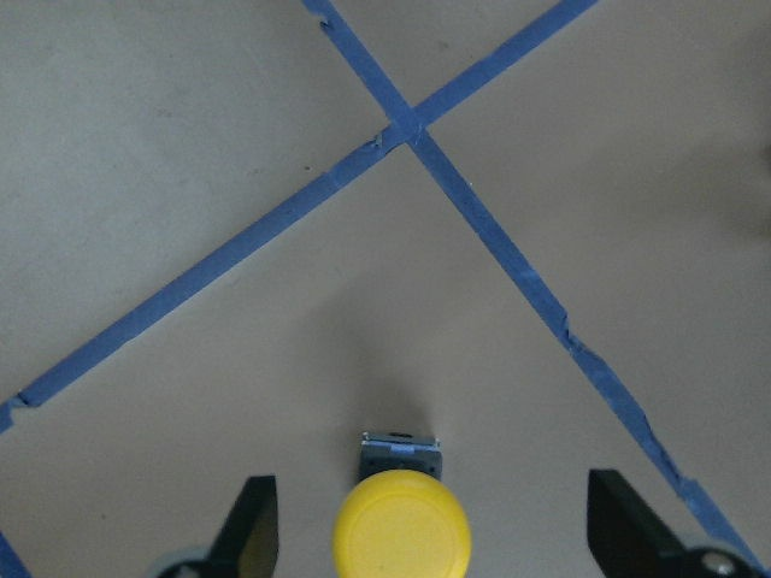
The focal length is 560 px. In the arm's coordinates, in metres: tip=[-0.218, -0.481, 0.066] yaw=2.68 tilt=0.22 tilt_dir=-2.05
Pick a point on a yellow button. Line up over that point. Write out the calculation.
Yellow button: at (402, 524)
Where the gripper would land: (430, 494)
Offset right in the image ≈ -0.008 m
Offset up in the image ≈ -0.005 m
Image right, in the arm's axes = (cos(yaw), sin(yaw)) = (cos(2.68), sin(2.68)) = (-0.895, 0.445)
Image up, in the arm's axes = (-sin(yaw), cos(yaw)) = (-0.445, -0.895)
Move = offset right · image right + offset up · image up = -0.008 · (-0.895, 0.445) + (-0.005) · (-0.445, -0.895) = (0.009, 0.001) m
Goal = tip + move = (-0.218, -0.481) + (0.009, 0.001) = (-0.209, -0.480) m
Distance to move = √(0.009² + 0.001²) = 0.009 m
Lined up before moving (within 0.02 m)? 0.009 < 0.02, so yes
